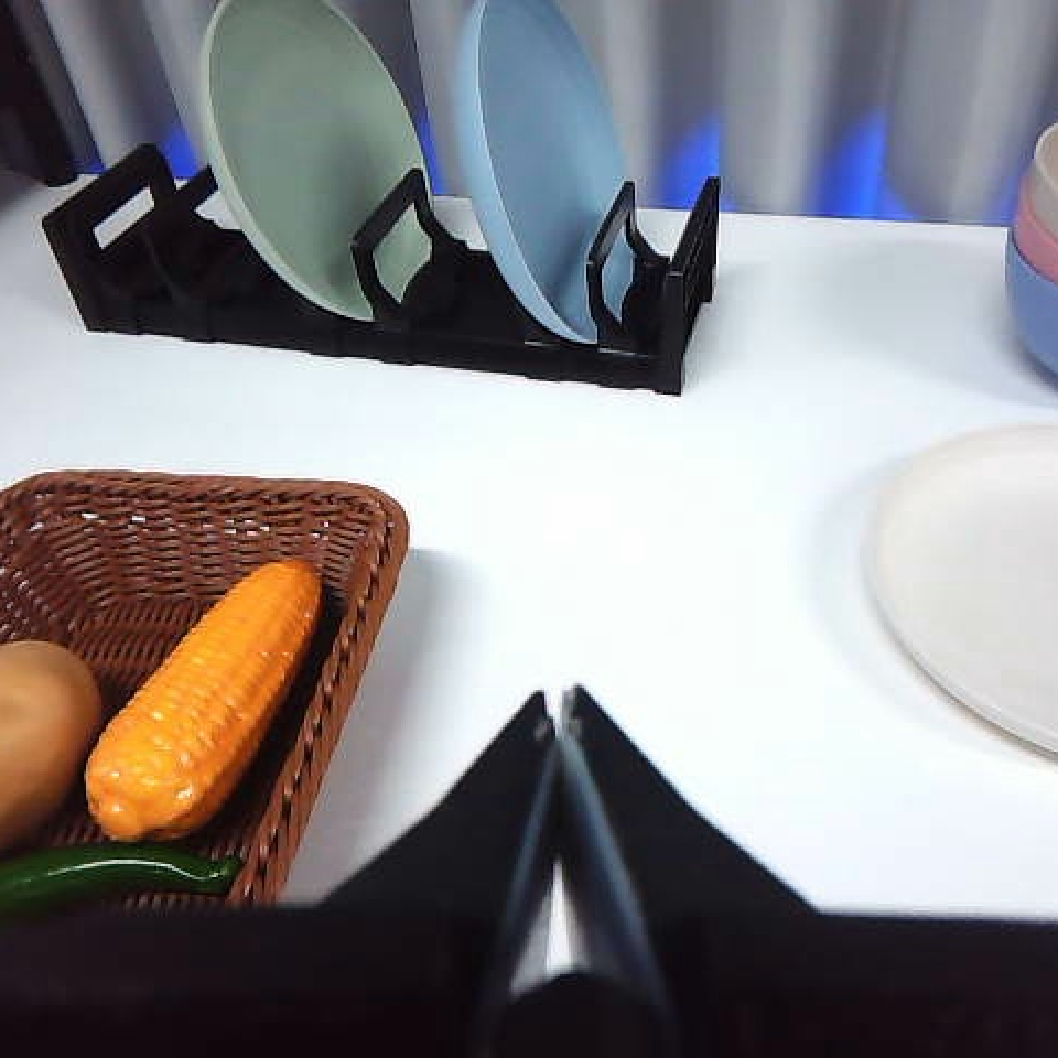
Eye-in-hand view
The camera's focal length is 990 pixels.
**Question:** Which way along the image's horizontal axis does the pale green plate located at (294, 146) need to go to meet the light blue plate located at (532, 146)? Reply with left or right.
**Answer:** right

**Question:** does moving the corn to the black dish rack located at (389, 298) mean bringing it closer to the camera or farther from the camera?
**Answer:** farther

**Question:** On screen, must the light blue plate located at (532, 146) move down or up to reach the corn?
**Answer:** down

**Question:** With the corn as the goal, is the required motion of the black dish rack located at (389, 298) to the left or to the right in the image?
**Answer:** left

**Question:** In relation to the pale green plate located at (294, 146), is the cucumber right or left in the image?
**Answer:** left

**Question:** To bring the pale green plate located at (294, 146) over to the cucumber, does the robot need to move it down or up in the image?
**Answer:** down

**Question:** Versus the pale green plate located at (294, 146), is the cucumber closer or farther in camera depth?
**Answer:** closer

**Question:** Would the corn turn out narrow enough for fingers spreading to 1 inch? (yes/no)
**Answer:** No.

